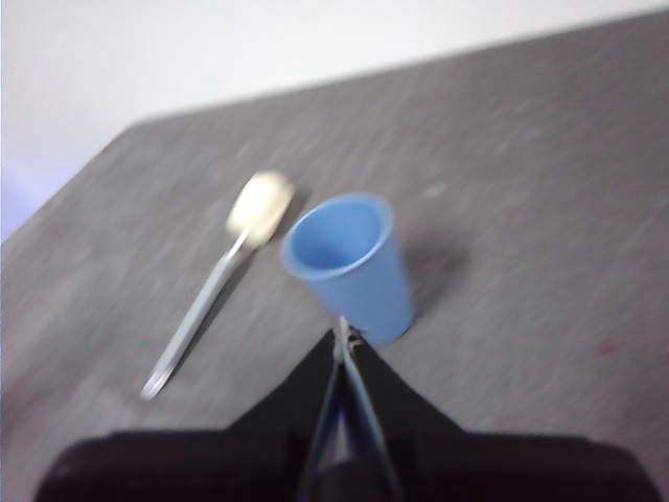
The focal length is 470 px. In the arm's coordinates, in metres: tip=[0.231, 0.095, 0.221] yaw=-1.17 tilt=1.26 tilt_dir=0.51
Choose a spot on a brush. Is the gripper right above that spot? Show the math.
Brush: at (215, 283)
Going straight down, the gripper lands: below the image
Error right in the image ≈ -0.208 m
Error up in the image ≈ 0.277 m
Image right, in the arm's axes = (cos(yaw), sin(yaw)) = (cos(-1.17), sin(-1.17)) = (0.390, -0.921)
Image up, in the arm's axes = (-sin(yaw), cos(yaw)) = (0.921, 0.390)
Move = error right × image right + error up × image up = -0.208 × (0.390, -0.921) + 0.277 × (0.921, 0.390) = (0.174, 0.300) m
New position = tip + move = (0.231, 0.095) + (0.174, 0.300) = (0.405, 0.395) m
Distance to move = √(0.174² + 0.300²) = 0.347 m
Lined up (within 0.02 m)? 0.347 ≥ 0.02, so no
